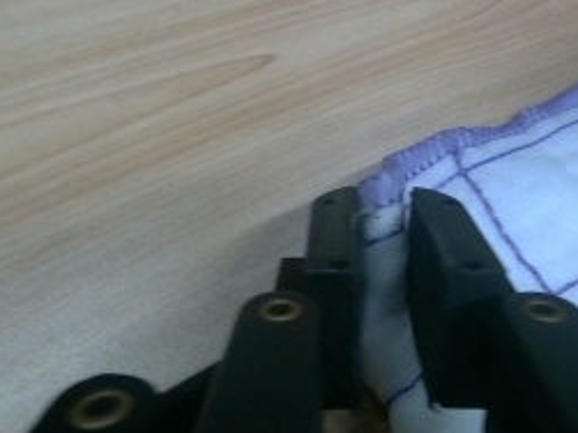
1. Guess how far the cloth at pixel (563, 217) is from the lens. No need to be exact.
Approx. 0.10 meters
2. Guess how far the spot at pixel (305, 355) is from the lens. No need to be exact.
Approx. 0.06 meters
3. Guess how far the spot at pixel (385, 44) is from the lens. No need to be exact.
Approx. 0.14 meters
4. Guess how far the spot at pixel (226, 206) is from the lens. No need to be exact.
Approx. 0.12 meters
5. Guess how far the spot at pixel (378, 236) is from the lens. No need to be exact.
Approx. 0.10 meters
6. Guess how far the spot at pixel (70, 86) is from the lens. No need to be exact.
Approx. 0.13 meters
